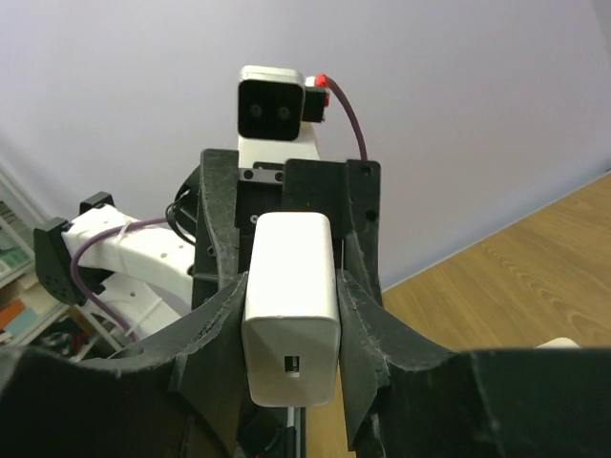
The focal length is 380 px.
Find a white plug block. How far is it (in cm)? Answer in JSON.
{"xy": [291, 329], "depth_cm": 11.6}
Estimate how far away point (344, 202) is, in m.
0.218
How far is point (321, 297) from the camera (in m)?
0.121
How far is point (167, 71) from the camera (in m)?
0.659
